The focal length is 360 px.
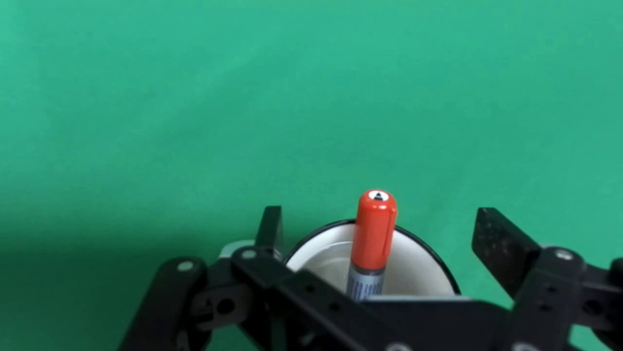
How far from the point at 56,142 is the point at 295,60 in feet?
0.647

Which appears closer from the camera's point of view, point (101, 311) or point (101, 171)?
point (101, 311)

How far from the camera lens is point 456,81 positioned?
318 mm

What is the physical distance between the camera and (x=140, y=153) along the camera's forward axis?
0.270m

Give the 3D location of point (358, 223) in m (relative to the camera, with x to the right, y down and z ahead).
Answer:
(0.021, 0.021, 0.165)

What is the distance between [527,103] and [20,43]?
43.4cm

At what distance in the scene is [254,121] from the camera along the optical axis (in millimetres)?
287

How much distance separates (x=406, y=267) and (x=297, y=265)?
54 mm

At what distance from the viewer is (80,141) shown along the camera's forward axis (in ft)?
0.885

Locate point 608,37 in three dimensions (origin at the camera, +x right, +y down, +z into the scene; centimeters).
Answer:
(29.0, -13.7, 35.2)

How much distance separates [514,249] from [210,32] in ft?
0.951

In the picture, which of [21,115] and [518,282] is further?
[21,115]

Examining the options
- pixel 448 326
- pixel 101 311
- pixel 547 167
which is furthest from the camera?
pixel 547 167

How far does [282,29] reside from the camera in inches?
12.68

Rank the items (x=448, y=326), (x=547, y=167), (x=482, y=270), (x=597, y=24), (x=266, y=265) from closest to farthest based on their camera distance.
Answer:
(x=448, y=326)
(x=266, y=265)
(x=482, y=270)
(x=547, y=167)
(x=597, y=24)

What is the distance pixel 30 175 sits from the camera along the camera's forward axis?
0.258m

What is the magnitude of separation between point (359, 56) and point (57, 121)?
25.0 cm

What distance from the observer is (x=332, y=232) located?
176mm

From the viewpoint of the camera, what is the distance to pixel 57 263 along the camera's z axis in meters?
0.239

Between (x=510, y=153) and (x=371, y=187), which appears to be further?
(x=510, y=153)

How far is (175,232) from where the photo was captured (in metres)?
0.252

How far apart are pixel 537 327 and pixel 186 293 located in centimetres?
8.3

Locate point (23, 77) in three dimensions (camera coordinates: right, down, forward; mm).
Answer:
(-230, -79, 284)
